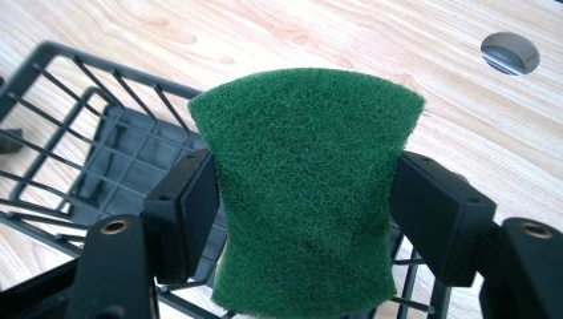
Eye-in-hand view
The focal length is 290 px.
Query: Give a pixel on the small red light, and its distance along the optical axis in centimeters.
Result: no small red light visible
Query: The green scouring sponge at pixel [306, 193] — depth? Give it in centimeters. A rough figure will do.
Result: approximately 9 cm
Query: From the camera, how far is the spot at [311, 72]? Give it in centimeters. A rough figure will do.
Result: approximately 9 cm
